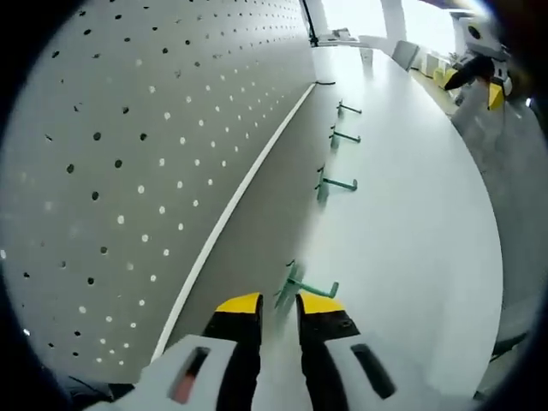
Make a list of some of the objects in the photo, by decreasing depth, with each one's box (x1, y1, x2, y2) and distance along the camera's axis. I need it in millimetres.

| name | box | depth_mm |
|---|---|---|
| green pegboard hook | [329, 125, 361, 148] | 242 |
| green pegboard hook | [314, 166, 358, 202] | 192 |
| green pegboard hook | [275, 259, 339, 307] | 147 |

